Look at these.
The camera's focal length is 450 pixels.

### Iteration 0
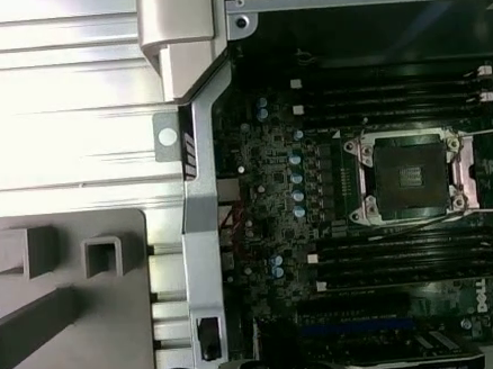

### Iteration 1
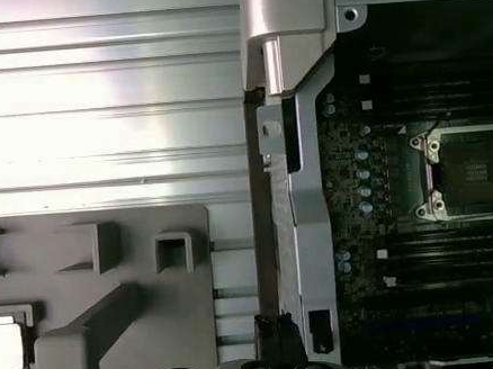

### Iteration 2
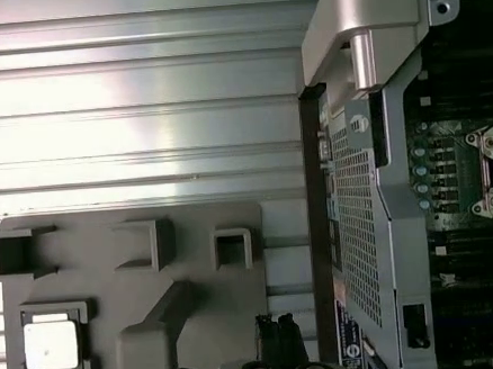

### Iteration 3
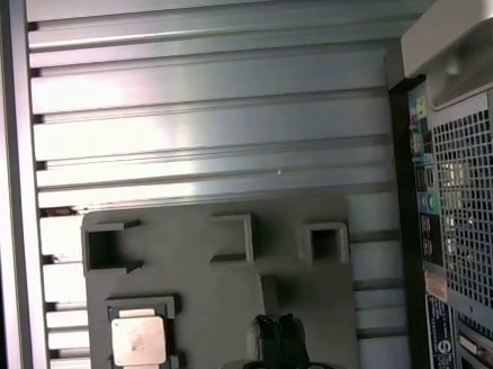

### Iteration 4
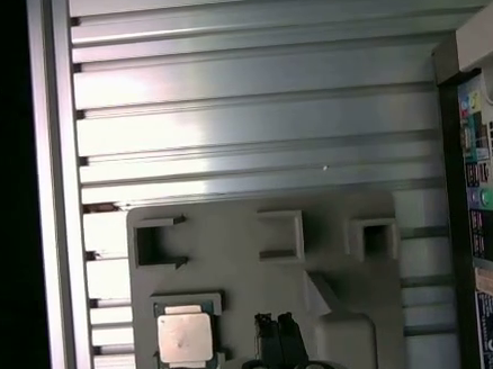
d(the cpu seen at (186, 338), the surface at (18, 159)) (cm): 105.3
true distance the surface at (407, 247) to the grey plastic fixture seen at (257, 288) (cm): 12.6
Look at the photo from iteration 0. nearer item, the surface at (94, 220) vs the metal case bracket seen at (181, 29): metal case bracket seen at (181, 29)
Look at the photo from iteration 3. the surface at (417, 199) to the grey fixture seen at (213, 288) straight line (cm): 17.6
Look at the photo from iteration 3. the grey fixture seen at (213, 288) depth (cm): 36.2
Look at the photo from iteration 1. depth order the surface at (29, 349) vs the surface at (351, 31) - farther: surface at (29, 349)
